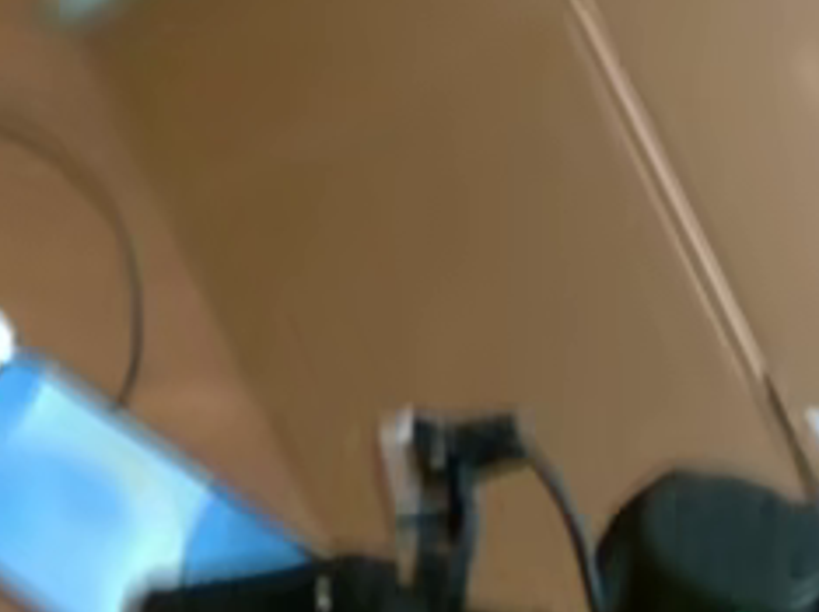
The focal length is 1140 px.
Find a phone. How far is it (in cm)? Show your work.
Location: (40, 484)
Endpoints: (29, 611), (156, 440)
Apparent size = sqrt((156 - 29)^2 + (611 - 440)^2) = 213 px
Real size ≈ 7.7 cm
Depth = focal length * real size / apparent size = 1140 * 7.7 / 213 = 41.2 cm
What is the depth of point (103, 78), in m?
1.103
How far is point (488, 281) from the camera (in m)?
1.057
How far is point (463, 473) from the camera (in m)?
0.414
